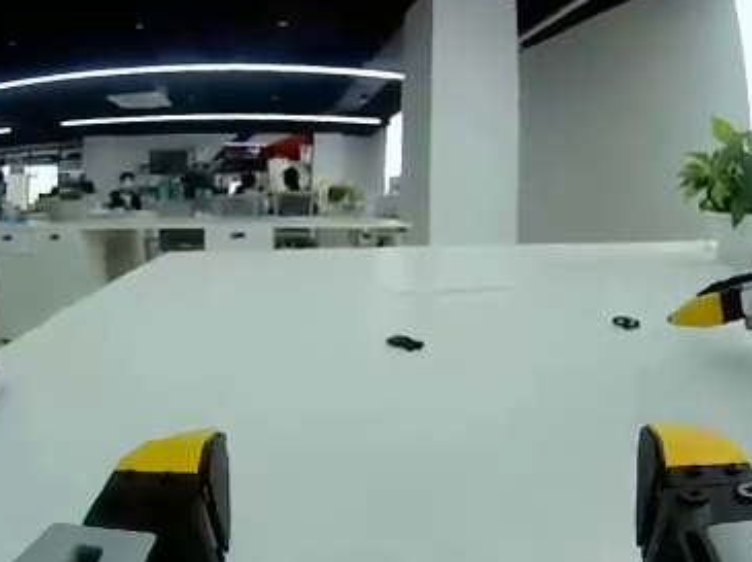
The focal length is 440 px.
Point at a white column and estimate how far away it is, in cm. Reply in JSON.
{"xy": [462, 29], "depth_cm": 302.8}
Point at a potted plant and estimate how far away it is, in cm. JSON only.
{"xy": [736, 180], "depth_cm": 86.2}
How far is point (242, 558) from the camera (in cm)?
11.3
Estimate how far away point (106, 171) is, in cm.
475.8
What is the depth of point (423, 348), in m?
0.367
